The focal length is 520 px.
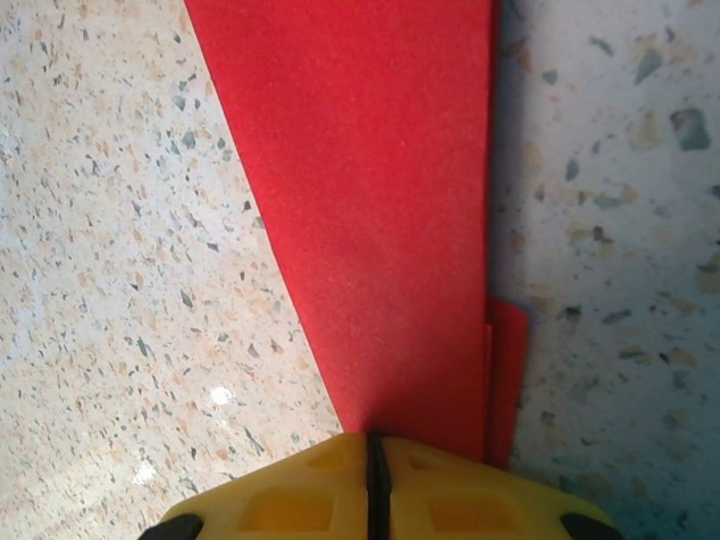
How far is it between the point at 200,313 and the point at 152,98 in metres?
0.045

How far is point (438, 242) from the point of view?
74 mm

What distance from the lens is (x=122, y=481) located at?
0.527ft

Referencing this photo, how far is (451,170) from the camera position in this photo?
70mm

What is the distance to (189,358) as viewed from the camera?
12.1cm

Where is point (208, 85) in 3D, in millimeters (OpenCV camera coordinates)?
(-27, -33, 94)

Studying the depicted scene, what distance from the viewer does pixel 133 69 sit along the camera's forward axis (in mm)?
106

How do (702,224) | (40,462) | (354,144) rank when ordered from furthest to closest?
(40,462) → (354,144) → (702,224)

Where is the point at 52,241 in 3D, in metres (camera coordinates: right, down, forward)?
(-0.086, -0.008, 0.146)

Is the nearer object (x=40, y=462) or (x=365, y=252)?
(x=365, y=252)

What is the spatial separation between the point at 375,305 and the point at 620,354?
36 mm

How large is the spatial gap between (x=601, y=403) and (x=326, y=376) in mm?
46

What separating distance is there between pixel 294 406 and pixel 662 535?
0.065m

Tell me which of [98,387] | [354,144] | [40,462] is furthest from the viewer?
[40,462]

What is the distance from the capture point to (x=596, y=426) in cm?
6.8

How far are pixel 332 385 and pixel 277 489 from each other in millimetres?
26

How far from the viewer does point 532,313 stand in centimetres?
6.9

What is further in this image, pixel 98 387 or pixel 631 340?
pixel 98 387

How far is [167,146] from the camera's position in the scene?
0.106 metres

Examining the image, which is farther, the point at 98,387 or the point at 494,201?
the point at 98,387

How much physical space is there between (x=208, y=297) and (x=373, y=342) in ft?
0.141

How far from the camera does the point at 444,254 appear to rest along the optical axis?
2.90 inches

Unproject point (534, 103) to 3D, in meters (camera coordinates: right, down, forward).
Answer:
(0.021, -0.020, 0.062)
